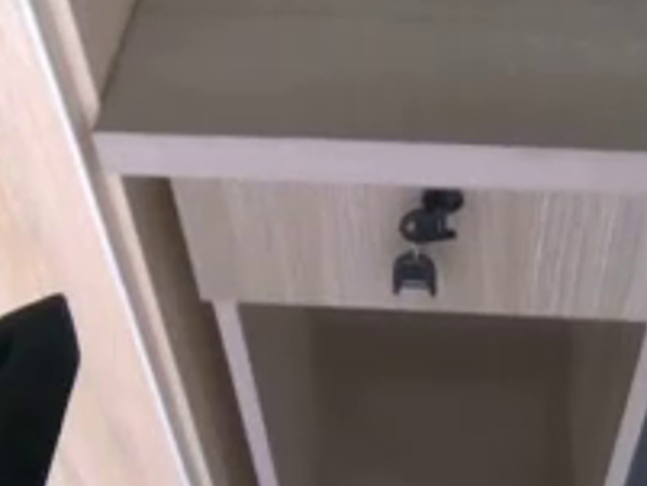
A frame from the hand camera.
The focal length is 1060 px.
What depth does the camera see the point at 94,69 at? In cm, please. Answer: The camera is 55.6cm from the point at 94,69.
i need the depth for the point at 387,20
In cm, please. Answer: That's 60.6cm.
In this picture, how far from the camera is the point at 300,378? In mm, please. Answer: 933mm, roughly.
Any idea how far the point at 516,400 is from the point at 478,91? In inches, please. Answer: Close to 24.2in.
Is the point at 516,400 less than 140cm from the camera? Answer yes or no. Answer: Yes
